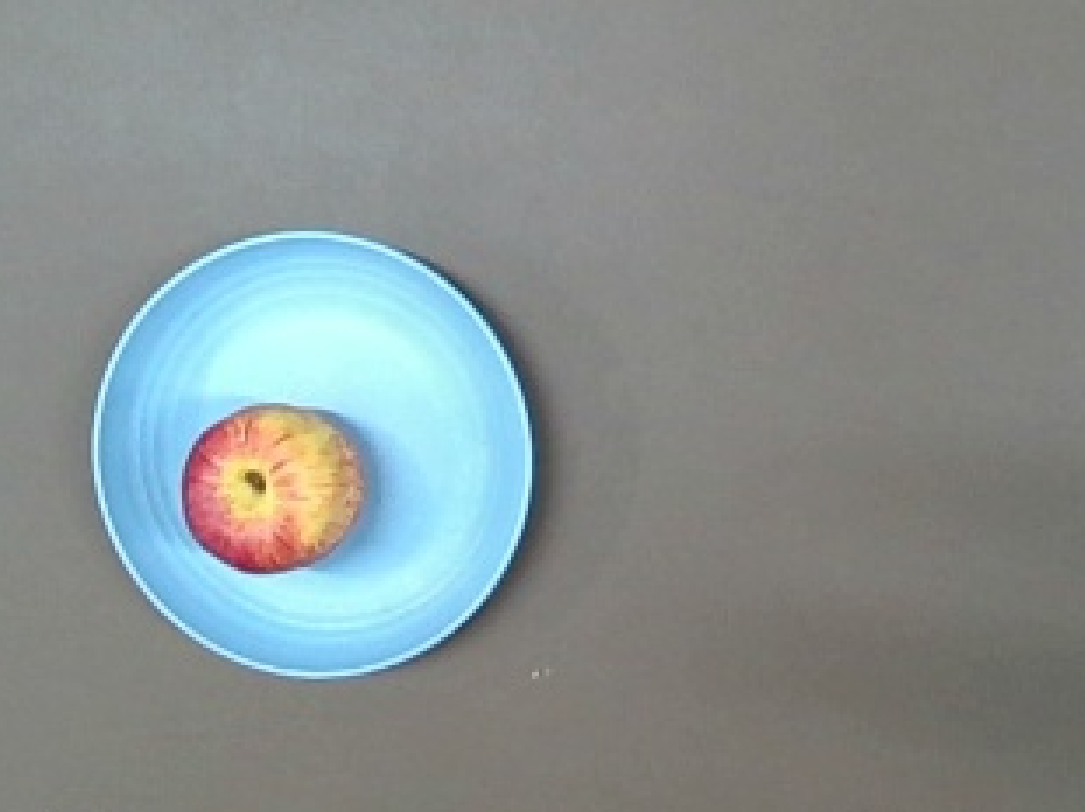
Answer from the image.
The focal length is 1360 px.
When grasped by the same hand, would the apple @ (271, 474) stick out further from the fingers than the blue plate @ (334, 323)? no
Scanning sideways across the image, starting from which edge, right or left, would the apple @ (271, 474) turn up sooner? left
